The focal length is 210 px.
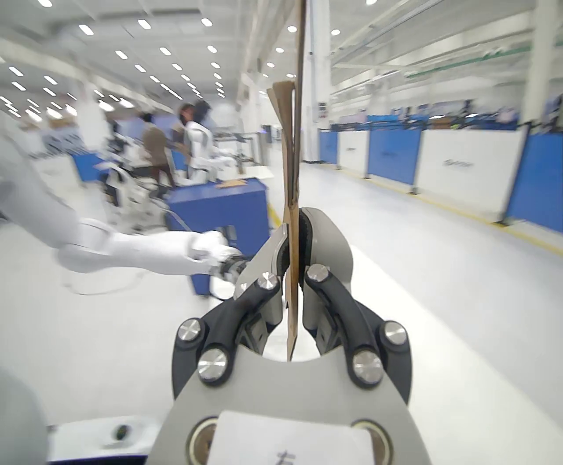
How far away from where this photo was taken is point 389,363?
62 millimetres

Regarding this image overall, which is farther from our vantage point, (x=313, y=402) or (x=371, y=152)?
(x=371, y=152)

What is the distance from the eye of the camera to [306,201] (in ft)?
12.678

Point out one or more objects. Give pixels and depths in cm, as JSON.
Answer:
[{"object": "carton", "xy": [291, 184], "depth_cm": 9.9}]

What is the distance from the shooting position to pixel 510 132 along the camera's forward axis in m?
2.250

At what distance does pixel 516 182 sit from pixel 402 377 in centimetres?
346.4

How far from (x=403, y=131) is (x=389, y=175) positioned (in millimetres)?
837

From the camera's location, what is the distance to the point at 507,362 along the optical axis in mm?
1081

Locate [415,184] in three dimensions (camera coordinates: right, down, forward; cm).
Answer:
(221.3, -65.9, 367.2)

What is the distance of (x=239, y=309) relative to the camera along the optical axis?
0.076 meters

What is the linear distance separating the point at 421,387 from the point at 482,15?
5746mm

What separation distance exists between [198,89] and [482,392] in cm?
757.0

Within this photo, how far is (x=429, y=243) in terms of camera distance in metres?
2.308

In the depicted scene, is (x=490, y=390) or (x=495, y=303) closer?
(x=490, y=390)

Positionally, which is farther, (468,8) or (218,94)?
(218,94)

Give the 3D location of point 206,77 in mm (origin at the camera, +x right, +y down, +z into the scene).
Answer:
(-2422, -4191, 5867)

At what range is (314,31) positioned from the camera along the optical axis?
3.622 metres

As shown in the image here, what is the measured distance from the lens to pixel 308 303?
0.295 feet
